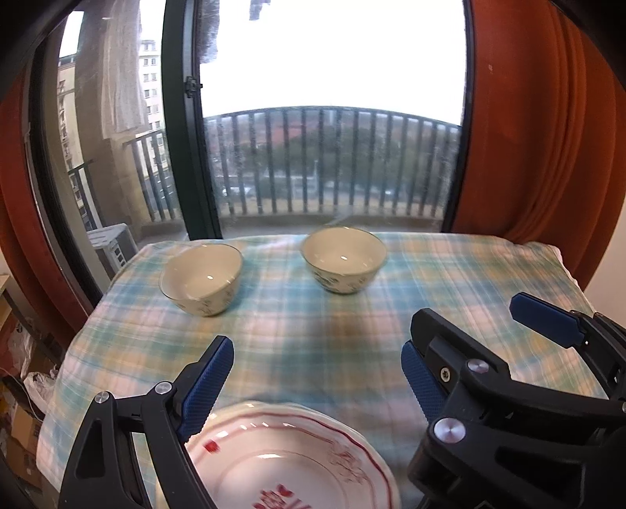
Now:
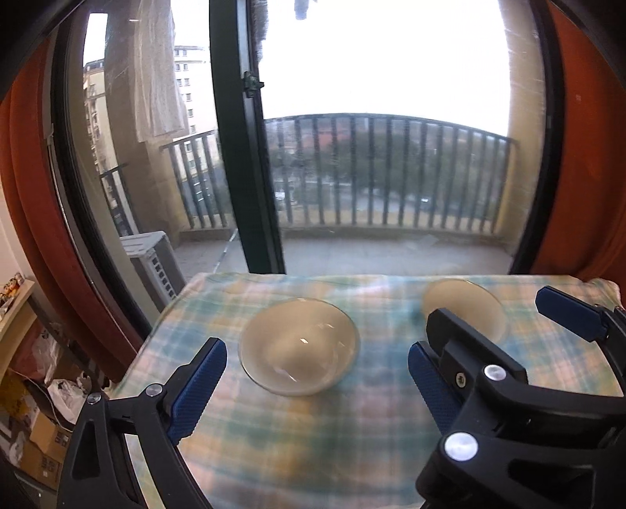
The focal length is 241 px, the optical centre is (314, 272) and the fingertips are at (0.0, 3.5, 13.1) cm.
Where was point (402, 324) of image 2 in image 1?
[298, 269]
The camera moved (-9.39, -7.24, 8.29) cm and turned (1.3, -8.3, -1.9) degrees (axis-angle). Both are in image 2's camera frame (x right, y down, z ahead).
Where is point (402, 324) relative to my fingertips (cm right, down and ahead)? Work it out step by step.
Same point in image 1: (298, 269)
Lens distortion: too large to triangulate
Depth by eye: about 33.0 cm
Right of the camera: about 12.8 cm
Down from the camera: about 7.5 cm
Offset = (right, down, depth) - fingertips = (12.8, 7.5, 33.0) - (0.0, 3.5, 13.1) = (12.8, 4.0, 19.9) cm
Between the fingers? no
